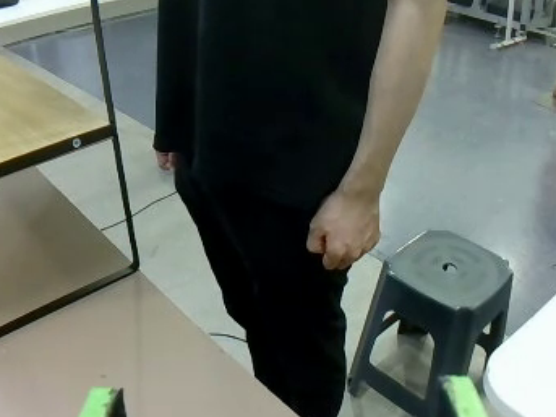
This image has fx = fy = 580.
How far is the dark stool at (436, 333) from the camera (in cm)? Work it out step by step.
True span ≈ 26.8 cm
Edge pixels: (375, 290), (471, 358)
Span in the image = √((471 - 375)² + (358 - 290)²) = 118 px
Depth = focal length · true span / span in the image = 580 · 26.8 / 118 = 131.7 cm
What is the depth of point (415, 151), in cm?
271.5
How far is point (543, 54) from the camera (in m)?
4.03
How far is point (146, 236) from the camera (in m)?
2.15
